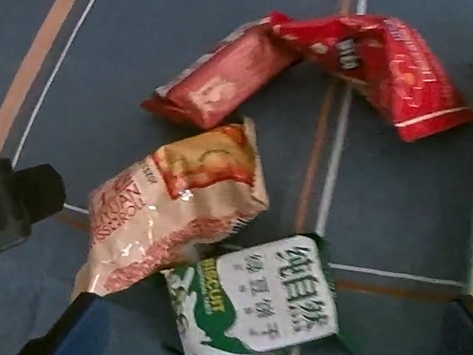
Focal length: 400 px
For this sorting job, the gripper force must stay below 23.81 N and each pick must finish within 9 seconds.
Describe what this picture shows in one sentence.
Several colourful wrapped snack packs lie on a dark striped surface, with dark gripper parts showing at the edges.

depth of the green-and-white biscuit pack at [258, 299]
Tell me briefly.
Somewhere near 14.9 cm.

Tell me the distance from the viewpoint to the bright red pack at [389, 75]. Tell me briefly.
Depth: 14.4 cm.

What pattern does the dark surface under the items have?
Crossing white and brown stripes

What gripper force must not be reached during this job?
The gripper force must stay below 23.81 N.

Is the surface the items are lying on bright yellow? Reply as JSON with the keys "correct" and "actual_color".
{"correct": false, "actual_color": "dark blue-grey"}

